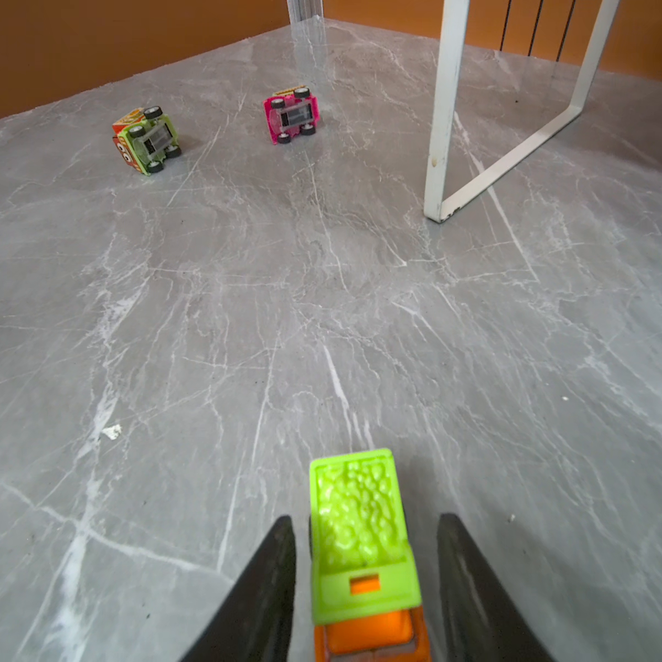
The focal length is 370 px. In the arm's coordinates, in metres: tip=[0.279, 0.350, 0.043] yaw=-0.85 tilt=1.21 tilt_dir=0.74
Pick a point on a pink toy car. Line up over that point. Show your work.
Pink toy car: pixel (292, 111)
Where the gripper would land: (362, 534)
Gap right in the image ≈ -0.054 m
Gap up in the image ≈ 0.290 m
Image right, in the arm's axes = (cos(yaw), sin(yaw)) = (cos(-0.85), sin(-0.85)) = (0.660, -0.751)
Image up, in the arm's axes = (-sin(yaw), cos(yaw)) = (0.751, 0.660)
Move = gap right × image right + gap up × image up = -0.054 × (0.660, -0.751) + 0.290 × (0.751, 0.660) = (0.182, 0.232) m
Target = tip + move = (0.279, 0.350) + (0.182, 0.232) = (0.461, 0.582) m
Length of the move = √(0.182² + 0.232²) = 0.295 m
Lined up already (within 0.02 m)? 0.295 ≥ 0.02, so no
